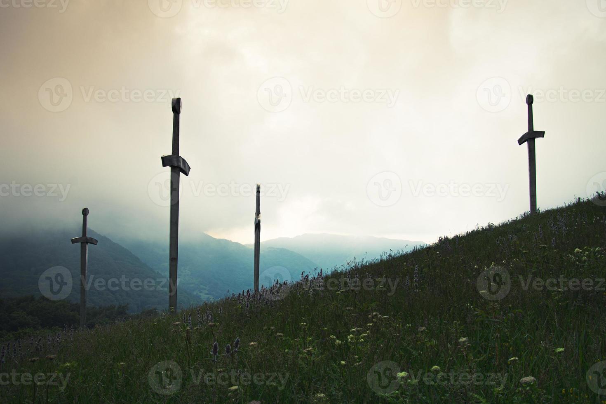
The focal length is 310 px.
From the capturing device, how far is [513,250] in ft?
24.3

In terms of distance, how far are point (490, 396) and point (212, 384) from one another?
2.38 m

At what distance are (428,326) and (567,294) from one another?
2166mm

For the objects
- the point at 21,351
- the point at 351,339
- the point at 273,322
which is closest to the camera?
the point at 351,339

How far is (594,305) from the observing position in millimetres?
4059

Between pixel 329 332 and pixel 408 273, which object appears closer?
pixel 329 332

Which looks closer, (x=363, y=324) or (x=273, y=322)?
(x=363, y=324)

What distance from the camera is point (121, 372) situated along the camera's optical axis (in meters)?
3.69

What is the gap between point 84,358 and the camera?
4656mm

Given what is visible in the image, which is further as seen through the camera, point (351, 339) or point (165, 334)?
point (165, 334)

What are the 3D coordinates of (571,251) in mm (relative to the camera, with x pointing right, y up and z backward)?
(5540, -1016, -6398)

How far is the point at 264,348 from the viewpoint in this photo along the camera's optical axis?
380 cm

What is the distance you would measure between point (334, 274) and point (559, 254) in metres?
5.72

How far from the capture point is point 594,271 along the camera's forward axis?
4.94m

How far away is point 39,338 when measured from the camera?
6.29 meters

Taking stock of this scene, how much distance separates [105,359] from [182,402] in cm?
243

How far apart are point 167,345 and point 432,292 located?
4331 mm

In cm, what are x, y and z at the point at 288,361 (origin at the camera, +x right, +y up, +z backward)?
(-15, -169, -328)

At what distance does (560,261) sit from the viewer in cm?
574

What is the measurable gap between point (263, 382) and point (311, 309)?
2.60 metres

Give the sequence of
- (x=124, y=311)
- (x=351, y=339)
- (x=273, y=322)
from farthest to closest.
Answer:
(x=124, y=311) > (x=273, y=322) > (x=351, y=339)

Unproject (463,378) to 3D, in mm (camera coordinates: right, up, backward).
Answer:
(1331, -1460, -2564)

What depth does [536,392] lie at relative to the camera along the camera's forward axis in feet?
7.80
